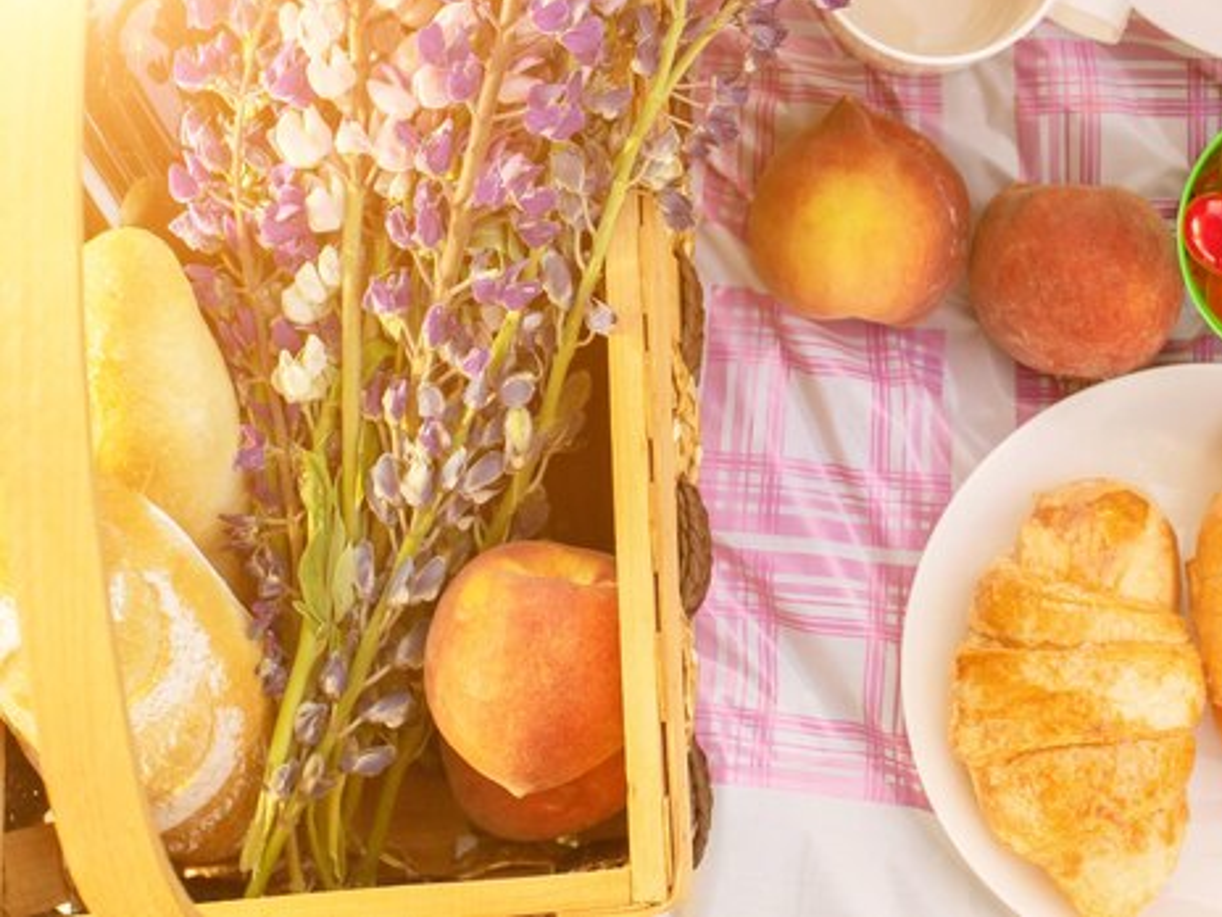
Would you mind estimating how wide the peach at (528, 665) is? I'd put it at 7.0 cm.
